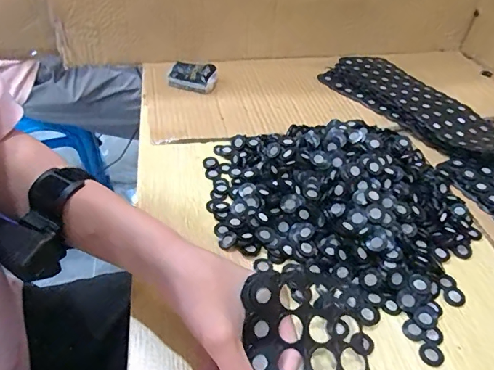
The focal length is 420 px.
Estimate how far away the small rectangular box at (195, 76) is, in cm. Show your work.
Endpoints: (167, 76), (217, 79)
Real size ≈ 7.4 cm
Size in the image = √((217 - 167)² + (79 - 76)²) = 50 px
Depth = focal length × real size / size in the image = 420 × 7.4 / 50 = 62.2 cm
